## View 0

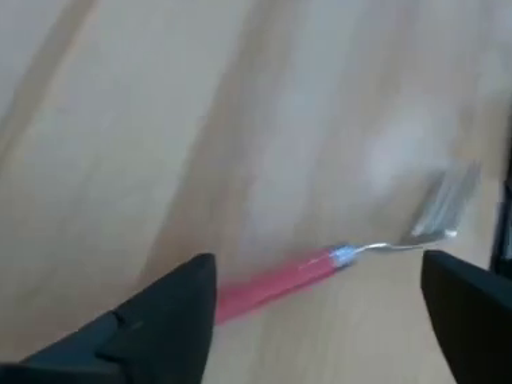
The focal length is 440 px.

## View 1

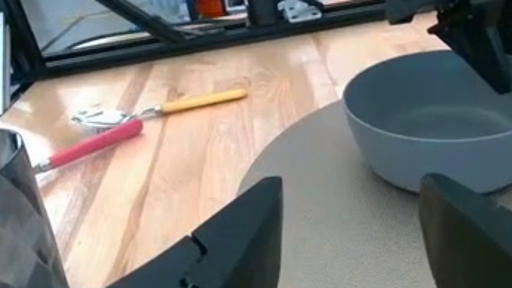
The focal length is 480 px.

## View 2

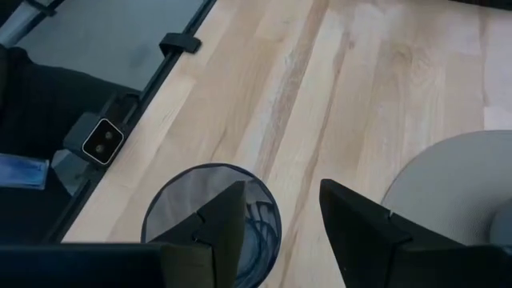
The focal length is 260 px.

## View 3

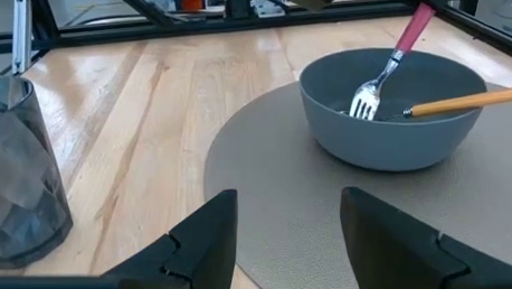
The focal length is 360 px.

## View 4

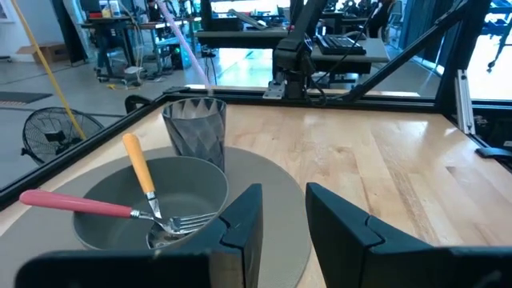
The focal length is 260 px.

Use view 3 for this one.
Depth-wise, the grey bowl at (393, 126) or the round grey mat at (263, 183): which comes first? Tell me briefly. The grey bowl is nearer the lens.
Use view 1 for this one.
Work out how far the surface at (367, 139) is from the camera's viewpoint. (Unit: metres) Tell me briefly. It's roughly 0.332 meters from the lens.
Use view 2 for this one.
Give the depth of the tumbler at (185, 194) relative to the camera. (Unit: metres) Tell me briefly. Depth: 0.183 meters.
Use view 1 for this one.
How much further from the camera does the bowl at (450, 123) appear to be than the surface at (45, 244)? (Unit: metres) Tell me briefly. Depth difference is 0.114 meters.
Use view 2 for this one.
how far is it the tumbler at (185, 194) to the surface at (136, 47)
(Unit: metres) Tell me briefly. Roughly 1.727 meters in a straight line.
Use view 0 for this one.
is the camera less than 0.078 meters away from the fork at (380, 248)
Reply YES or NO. NO
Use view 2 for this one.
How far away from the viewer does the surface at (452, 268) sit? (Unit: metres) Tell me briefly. Somewhere near 0.043 meters.
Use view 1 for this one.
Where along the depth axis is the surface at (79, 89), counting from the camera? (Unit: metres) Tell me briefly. It's roughly 0.684 meters from the lens.
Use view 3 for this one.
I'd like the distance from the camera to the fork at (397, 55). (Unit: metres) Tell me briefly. The camera is 0.337 meters from the fork at (397, 55).
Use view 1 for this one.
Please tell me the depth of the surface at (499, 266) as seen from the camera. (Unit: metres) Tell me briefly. The camera is 0.069 meters from the surface at (499, 266).
